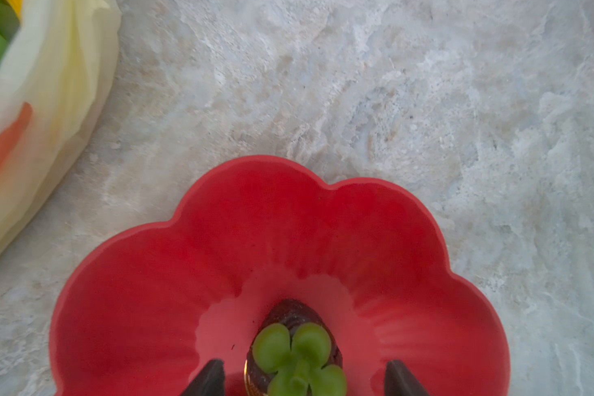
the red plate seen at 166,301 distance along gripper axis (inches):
2.6
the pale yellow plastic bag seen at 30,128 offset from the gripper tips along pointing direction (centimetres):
7.4
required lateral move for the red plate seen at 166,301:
left
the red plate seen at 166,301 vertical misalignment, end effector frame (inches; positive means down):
+1.2
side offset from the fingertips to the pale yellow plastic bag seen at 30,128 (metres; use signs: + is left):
+0.136
